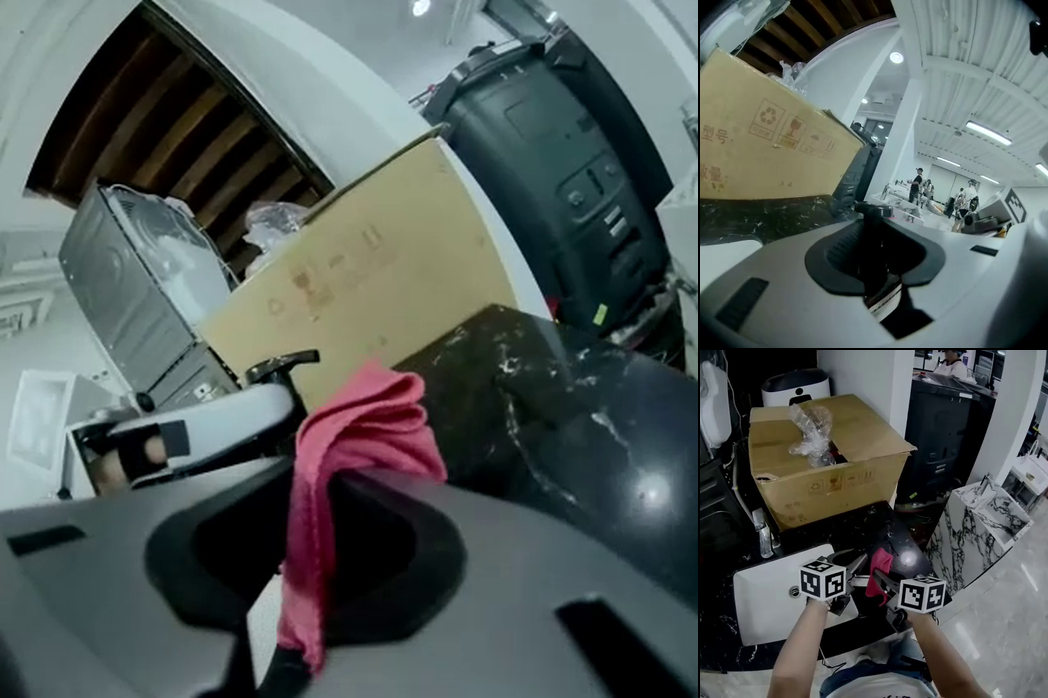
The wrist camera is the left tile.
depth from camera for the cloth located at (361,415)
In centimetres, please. 11.0
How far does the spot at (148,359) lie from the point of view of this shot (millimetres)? 758
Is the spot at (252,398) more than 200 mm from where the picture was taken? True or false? False.
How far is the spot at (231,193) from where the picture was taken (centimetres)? 149.1
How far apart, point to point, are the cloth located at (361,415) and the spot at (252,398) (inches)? 2.3
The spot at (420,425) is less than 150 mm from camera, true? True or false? True.
